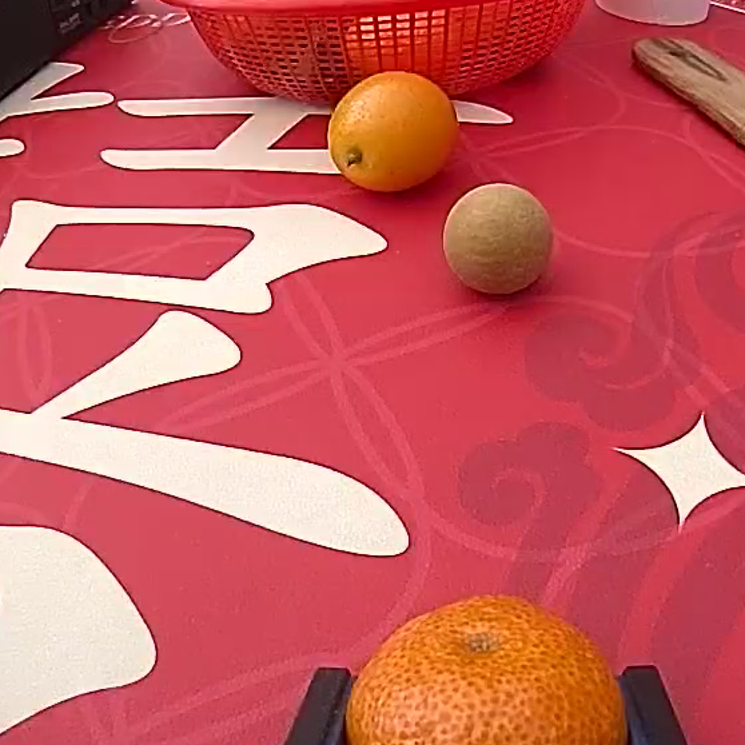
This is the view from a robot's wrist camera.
Q: Set the gripper width for the tan round fruit at 497,238: how wide is it?
A: 2.4 centimeters
Q: Along the viewing direction, how far away is the mandarin at 482,720?
A: 9.3 centimeters
Q: What distance is the tan round fruit at 497,238 from the camera at?
A: 17.3 centimeters
